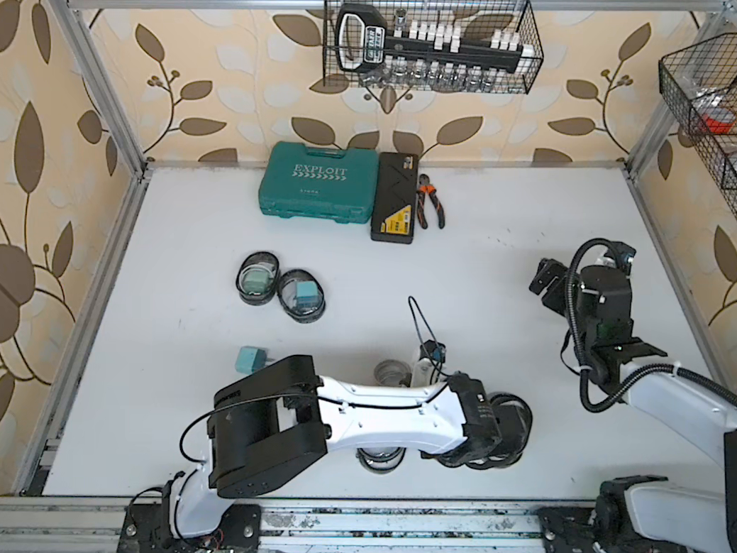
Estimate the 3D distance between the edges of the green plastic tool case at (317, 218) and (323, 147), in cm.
19.6
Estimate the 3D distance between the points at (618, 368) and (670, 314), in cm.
45.1
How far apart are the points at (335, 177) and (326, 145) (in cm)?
12.2
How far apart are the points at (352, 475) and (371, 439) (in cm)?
37.9
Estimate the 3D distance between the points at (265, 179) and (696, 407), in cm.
86.6
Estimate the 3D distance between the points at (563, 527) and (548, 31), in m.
0.845
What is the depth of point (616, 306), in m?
0.676
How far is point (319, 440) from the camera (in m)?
0.450
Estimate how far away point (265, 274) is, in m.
1.021
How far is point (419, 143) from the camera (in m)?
1.226
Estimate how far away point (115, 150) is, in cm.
120.2
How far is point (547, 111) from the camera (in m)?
1.146
